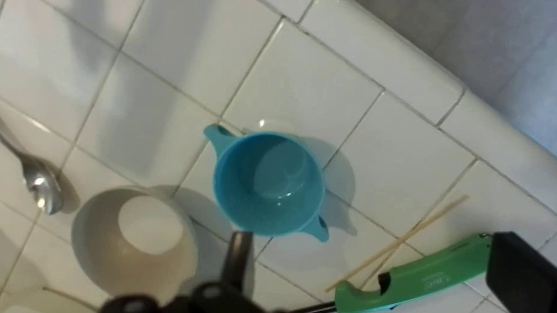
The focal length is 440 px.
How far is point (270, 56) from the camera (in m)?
0.402
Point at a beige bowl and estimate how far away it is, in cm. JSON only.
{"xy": [135, 239], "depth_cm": 48.2}
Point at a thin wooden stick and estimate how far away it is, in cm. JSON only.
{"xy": [401, 240], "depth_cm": 45.6}
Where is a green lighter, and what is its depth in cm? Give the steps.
Position in the image: (432, 275)
Edges: (389, 269), (401, 304)
Size in the image = √((401 − 389)² + (304 − 269)²) = 37 px
Physical size ≈ 3.7 cm
Distance from the camera = focal length × physical size ÷ size in the image = 440 × 3.7 ÷ 37 = 44.0 cm
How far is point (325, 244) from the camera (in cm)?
46.5
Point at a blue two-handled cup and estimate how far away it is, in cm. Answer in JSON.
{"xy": [270, 185], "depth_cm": 44.2}
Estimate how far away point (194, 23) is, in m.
0.398
